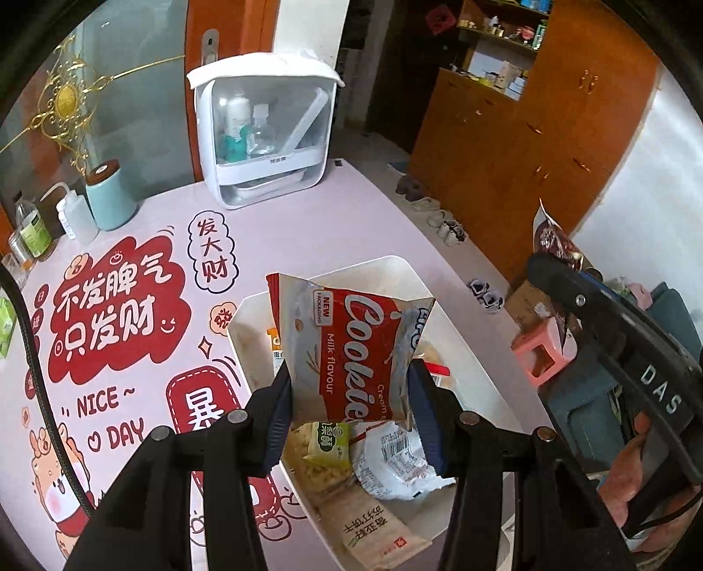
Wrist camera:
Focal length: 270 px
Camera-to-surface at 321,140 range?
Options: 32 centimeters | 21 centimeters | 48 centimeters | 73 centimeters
48 centimeters
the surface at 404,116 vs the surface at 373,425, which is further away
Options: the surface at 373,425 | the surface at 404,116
the surface at 404,116
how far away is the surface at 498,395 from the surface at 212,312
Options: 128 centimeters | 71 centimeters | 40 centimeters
40 centimeters
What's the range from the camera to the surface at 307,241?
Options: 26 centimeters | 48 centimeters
48 centimeters
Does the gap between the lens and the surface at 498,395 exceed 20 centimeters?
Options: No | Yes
Yes
